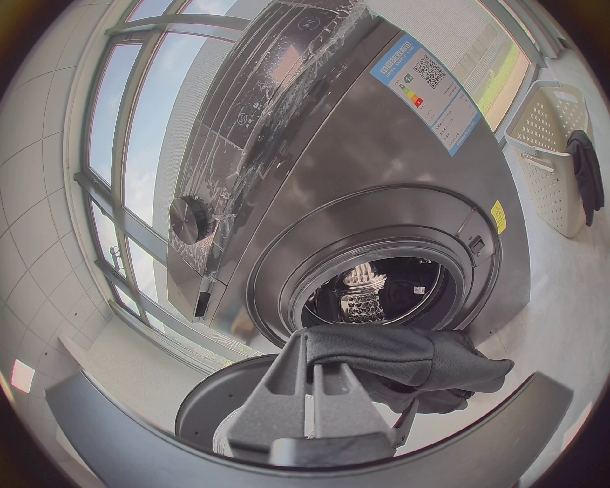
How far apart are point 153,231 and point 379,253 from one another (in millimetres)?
1651

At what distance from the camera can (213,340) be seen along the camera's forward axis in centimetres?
190.7

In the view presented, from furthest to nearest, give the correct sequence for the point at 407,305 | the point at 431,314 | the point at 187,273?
the point at 407,305 > the point at 431,314 > the point at 187,273

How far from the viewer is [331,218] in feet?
0.559

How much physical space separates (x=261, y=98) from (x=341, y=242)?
166 millimetres

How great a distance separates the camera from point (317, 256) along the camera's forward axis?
0.204m

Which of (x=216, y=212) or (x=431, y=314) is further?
(x=431, y=314)

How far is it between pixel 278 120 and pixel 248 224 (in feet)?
0.351

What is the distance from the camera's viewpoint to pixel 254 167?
5.48 inches

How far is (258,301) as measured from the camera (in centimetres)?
25.6

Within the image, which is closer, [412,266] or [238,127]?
[238,127]

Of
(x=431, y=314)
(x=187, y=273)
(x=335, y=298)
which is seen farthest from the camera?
(x=335, y=298)

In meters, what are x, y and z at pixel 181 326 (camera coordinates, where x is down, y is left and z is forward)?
(1.153, 1.729, 1.824)

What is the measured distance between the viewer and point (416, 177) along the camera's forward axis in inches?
5.25

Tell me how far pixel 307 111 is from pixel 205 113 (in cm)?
10.5

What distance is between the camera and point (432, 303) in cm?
30.5

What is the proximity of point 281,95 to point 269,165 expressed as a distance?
0.061m

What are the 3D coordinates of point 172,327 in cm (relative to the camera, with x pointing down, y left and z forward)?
(115.3, 183.5, 175.7)

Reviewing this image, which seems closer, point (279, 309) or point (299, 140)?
point (299, 140)

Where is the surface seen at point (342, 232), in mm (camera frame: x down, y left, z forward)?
(-13, -42, 182)

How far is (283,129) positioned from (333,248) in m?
0.136

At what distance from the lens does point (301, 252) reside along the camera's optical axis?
0.660 feet

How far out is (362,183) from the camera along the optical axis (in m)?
0.144
